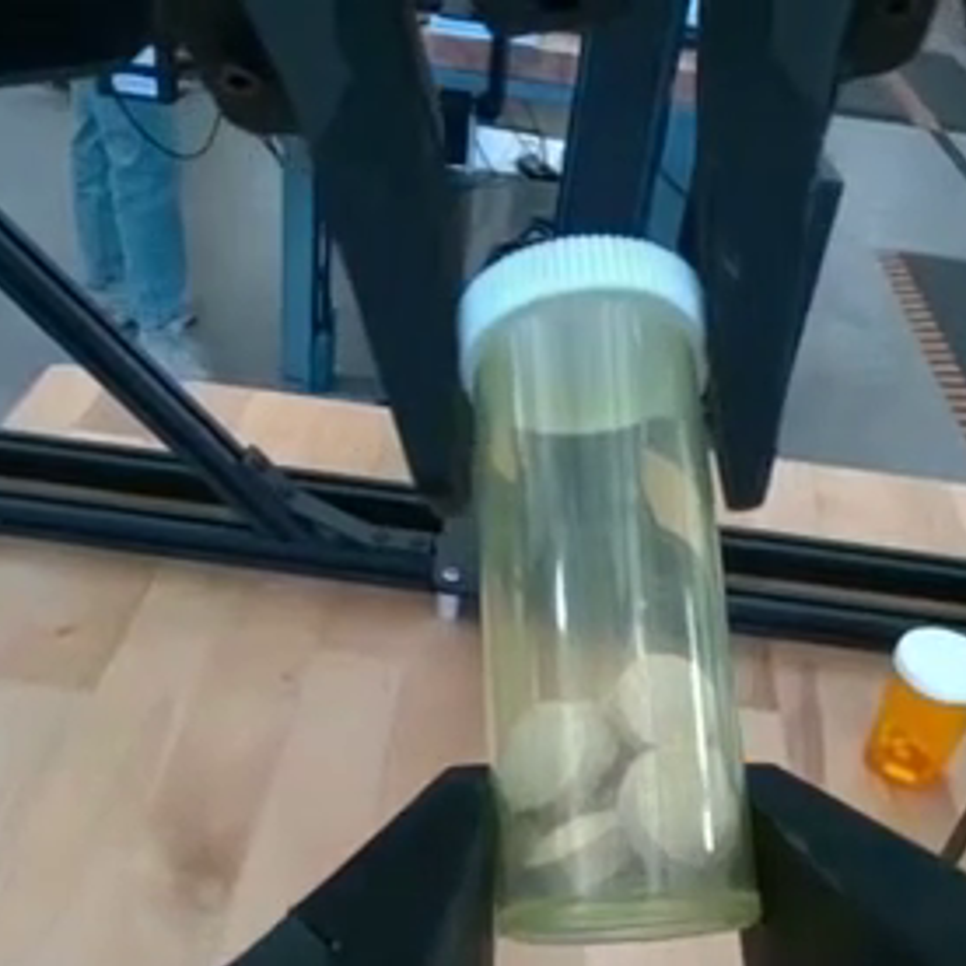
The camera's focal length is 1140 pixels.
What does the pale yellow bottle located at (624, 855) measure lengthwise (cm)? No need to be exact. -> 7
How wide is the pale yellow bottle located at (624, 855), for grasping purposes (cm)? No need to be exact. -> 2
